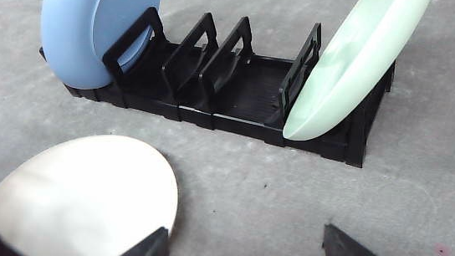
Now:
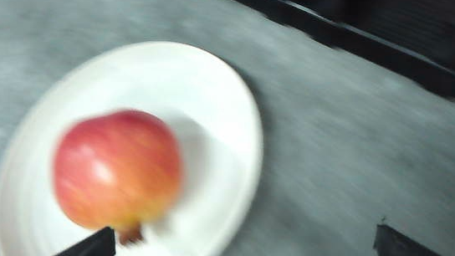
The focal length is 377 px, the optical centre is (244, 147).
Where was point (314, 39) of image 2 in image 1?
[200, 126]
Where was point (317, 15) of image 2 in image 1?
[199, 111]
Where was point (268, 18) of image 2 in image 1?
[167, 118]
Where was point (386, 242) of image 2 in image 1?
on the gripper
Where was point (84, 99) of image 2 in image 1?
[36, 193]
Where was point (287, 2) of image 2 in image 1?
[178, 106]
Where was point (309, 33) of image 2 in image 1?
[196, 123]
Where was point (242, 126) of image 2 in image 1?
[160, 184]
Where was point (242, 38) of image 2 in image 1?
[153, 133]
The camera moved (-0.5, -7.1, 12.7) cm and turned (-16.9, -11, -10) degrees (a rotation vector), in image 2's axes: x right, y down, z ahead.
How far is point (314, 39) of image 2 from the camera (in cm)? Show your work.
In image 1: (200, 126)
Lens distortion: small
Corrected for the turn = (200, 126) rotated by (16.9, 11, 10) degrees = (287, 8)
Disparity in y = 8 - 39 = -31 px
Pixels from centre = 8 - 147 = -139 px
Depth = (focal length · move down - pixels from centre · move ahead) / disparity = (377 · (-7.1) - (-139) · 12.7) / (-31) = (-2676.7 - (-1765.3)) / (-31) = -911.4 / (-31) = 29.4 cm
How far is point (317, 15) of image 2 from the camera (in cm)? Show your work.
In image 1: (199, 111)
Lens distortion: small
Corrected for the turn = (199, 111) rotated by (16.9, 11, 10) degrees = (289, -9)
Disparity in x = 289 - 317 = -28 px
Pixels from centre = 289 - 244 = 45 px
Depth = (focal length · move right - pixels from centre · move ahead) / disparity = (377 · (-0.5) - 45 · 12.7) / (-28) = (-188.5 - 571.5) / (-28) = -760 / (-28) = 27.1 cm
